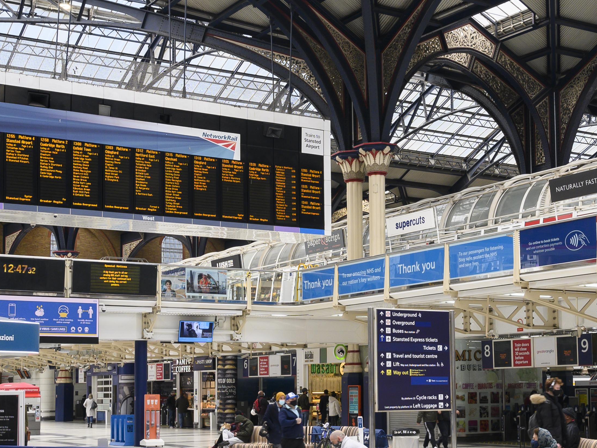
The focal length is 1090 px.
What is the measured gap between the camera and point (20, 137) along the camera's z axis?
799 inches

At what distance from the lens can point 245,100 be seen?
1763 inches

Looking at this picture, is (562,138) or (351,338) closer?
(351,338)

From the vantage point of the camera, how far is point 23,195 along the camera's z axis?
20.3m

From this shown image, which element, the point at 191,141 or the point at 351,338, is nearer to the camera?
the point at 191,141

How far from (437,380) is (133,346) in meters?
21.1

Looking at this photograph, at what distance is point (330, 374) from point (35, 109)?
1938cm

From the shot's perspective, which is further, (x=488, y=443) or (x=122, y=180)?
(x=488, y=443)

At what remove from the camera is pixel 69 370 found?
2692 inches

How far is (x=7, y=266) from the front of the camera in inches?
980

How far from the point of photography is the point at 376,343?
14869 millimetres

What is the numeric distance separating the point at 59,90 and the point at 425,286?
373 inches

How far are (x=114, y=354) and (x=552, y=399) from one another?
893 inches

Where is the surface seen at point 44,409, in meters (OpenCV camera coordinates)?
(-15.98, 11.65, 70.55)

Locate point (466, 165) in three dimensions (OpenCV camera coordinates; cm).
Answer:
(893, -312, 5756)

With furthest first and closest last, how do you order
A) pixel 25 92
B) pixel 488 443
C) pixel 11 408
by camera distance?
1. pixel 488 443
2. pixel 25 92
3. pixel 11 408

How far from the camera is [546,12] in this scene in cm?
3512

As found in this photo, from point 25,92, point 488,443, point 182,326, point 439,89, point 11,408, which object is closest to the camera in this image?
point 11,408

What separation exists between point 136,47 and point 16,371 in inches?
1144

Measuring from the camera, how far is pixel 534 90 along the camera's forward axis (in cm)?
3855

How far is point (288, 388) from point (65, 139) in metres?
26.8

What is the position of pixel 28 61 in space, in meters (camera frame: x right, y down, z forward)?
(-10.42, -6.29, 42.54)

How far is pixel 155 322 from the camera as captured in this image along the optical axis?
2801cm
